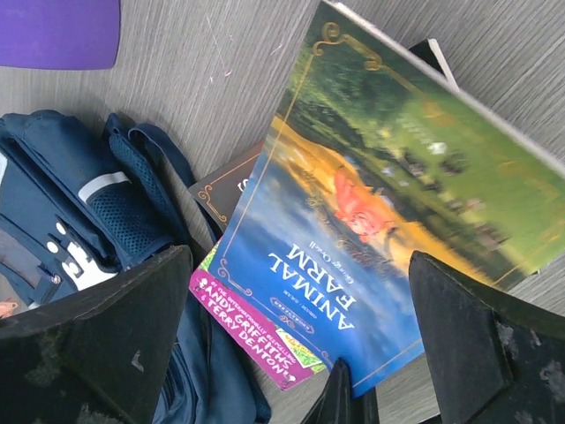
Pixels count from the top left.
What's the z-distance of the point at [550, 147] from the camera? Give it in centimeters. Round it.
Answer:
21
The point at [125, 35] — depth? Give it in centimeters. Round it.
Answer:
34
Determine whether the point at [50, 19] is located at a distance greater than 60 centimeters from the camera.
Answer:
No.
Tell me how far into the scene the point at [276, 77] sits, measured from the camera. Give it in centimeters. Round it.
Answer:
28
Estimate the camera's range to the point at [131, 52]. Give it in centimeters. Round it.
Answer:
35
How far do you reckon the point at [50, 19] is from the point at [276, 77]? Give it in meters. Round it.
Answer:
0.18
